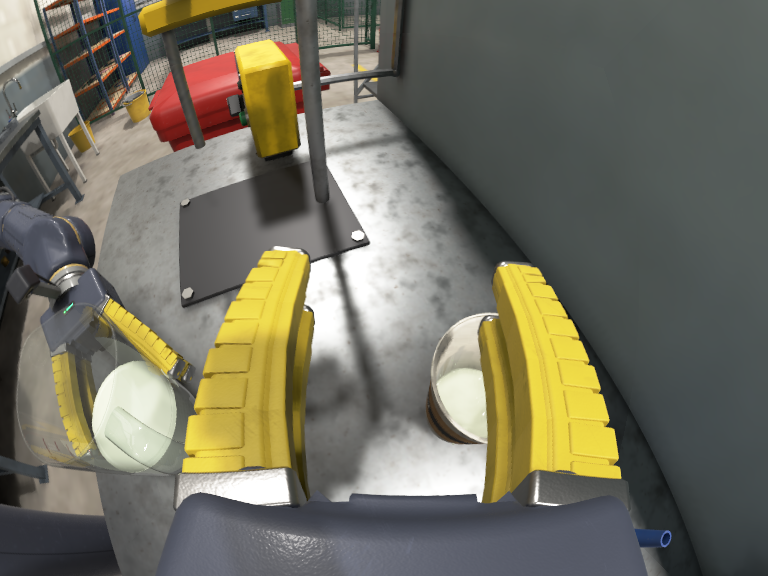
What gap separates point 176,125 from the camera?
2.228ft

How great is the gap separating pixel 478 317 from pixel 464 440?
86 millimetres

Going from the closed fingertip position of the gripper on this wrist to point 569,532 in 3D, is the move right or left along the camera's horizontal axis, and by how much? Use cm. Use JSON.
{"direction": "right", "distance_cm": 2.5}

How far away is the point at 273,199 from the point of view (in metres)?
0.43

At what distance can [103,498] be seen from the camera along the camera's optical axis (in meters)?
0.20

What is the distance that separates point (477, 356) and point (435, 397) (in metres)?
0.09

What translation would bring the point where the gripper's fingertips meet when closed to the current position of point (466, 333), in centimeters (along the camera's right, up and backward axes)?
(5.1, -2.7, -7.9)

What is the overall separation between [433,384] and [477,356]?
0.276ft

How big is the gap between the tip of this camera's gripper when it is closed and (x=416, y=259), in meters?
0.24

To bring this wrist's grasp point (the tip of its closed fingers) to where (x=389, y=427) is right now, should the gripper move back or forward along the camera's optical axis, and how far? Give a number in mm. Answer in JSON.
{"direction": "forward", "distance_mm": 129}

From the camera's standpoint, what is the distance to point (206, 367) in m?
0.07

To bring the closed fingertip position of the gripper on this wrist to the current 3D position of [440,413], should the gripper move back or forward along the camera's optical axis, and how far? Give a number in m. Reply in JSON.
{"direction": "forward", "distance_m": 0.051}

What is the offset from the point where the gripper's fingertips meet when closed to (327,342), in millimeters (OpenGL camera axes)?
(-64, -49, -173)

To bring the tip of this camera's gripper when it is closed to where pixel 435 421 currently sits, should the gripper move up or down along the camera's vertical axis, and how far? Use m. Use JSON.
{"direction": "down", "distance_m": 0.093}

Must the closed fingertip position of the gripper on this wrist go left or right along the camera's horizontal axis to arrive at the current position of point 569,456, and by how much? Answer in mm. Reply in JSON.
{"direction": "right", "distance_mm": 34}

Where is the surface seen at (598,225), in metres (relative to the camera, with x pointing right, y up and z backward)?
(0.213, 0.062, -0.271)

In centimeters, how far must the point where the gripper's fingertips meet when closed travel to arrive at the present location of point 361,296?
20.7

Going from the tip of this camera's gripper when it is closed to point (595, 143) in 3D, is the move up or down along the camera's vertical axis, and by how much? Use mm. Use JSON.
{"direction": "up", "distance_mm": 140}

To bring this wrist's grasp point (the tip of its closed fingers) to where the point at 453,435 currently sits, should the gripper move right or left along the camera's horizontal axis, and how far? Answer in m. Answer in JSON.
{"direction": "right", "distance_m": 0.040}

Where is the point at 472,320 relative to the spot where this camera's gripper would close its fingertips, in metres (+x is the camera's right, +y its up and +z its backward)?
(0.053, -0.017, -0.070)
